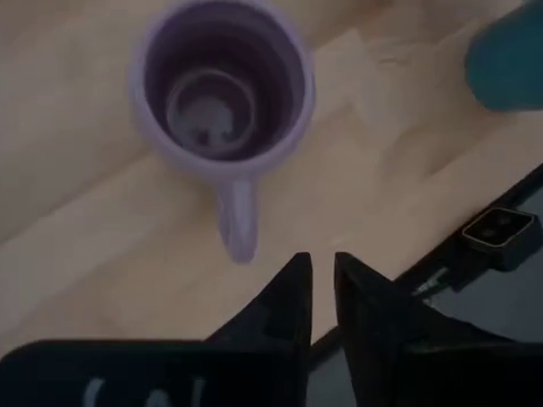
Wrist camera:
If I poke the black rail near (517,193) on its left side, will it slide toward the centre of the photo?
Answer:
No
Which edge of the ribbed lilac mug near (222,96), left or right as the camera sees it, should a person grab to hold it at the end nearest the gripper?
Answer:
Right
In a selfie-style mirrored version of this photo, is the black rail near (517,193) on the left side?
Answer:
Yes
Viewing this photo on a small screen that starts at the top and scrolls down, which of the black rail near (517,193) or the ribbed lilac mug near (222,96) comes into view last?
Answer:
The black rail
